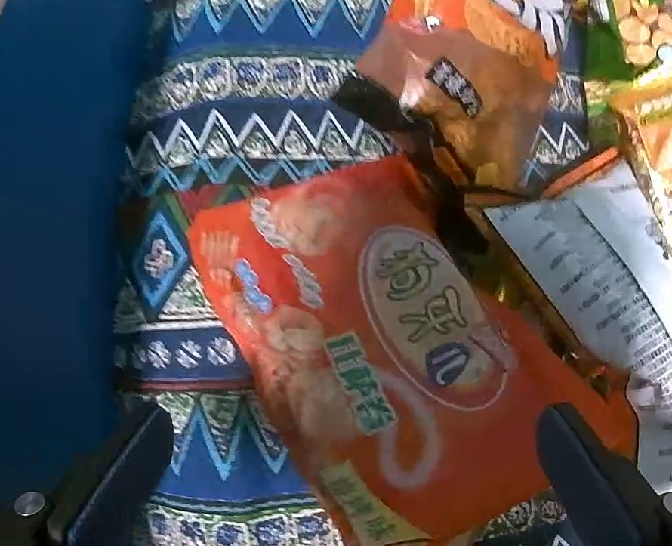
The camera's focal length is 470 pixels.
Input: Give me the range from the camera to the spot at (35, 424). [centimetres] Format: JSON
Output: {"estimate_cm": 12.9}
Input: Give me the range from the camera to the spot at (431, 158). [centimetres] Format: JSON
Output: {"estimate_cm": 16.7}
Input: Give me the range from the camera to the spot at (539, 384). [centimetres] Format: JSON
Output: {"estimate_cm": 13.9}
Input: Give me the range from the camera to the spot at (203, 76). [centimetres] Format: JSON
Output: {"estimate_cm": 20.4}
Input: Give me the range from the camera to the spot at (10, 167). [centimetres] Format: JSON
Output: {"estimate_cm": 12.2}
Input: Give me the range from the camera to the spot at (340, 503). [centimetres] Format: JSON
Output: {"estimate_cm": 13.1}
